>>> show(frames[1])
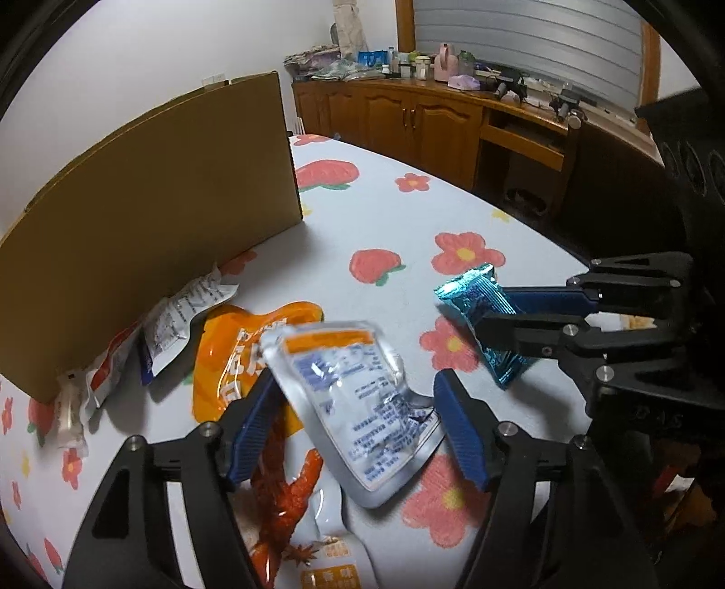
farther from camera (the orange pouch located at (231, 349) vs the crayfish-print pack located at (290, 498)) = the orange pouch
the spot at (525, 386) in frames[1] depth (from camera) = 12.1 cm
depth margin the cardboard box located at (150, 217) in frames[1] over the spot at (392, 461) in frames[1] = 3.2 cm
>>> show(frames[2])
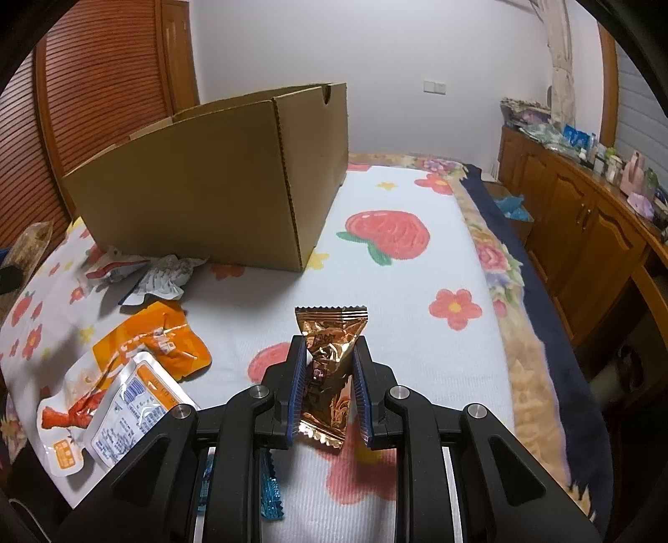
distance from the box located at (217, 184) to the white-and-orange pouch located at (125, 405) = 14.3 cm
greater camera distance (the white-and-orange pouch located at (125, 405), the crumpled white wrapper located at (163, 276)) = the crumpled white wrapper
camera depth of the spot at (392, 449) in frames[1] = 9.6 cm
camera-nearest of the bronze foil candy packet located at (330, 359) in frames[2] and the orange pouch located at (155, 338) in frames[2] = the bronze foil candy packet
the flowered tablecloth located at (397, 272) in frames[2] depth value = 18.3 cm
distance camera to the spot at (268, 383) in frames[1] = 10.0 cm
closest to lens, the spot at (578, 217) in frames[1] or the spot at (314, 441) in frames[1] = the spot at (314, 441) in frames[1]
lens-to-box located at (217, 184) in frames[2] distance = 14.5 cm
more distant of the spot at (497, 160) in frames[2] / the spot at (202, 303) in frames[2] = the spot at (497, 160) in frames[2]
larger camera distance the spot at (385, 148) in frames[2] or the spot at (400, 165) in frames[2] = the spot at (385, 148) in frames[2]
